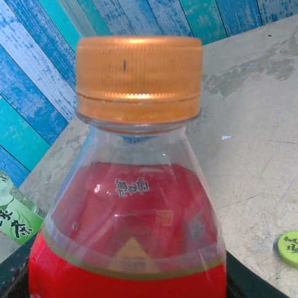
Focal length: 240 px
Query: How far must the end effector travel sideways and vertically to aim directly at the orange cap at pixel x=137, y=77, in millimeters? No need to be exact.
Result: 3 mm right, 64 mm up
Query: Work out how far the gripper fingertips are from the red bottle at pixel x=130, y=249. I need it in millimeters. No need to be exact.
Result: About 44 mm
